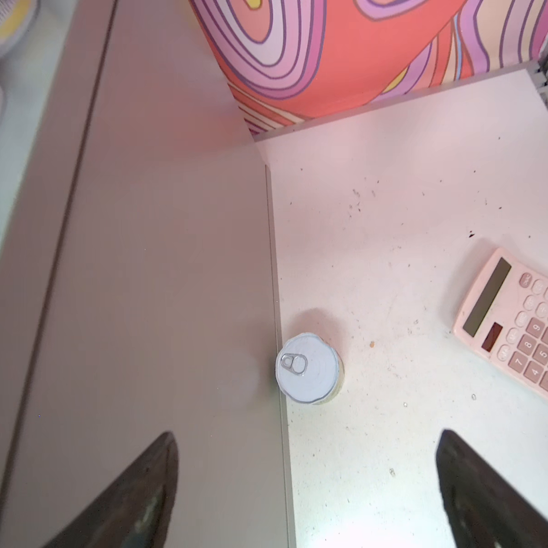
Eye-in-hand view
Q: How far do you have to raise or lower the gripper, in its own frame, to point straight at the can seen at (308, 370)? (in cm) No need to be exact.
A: down: 16 cm
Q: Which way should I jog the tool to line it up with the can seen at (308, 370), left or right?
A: right
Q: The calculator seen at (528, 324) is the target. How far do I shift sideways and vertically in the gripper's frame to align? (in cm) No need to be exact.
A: right: 26 cm, down: 12 cm
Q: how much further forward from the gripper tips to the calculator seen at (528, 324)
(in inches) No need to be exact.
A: about 9 in
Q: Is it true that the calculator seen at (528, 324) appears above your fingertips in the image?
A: yes
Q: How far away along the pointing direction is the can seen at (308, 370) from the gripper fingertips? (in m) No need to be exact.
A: about 0.21 m
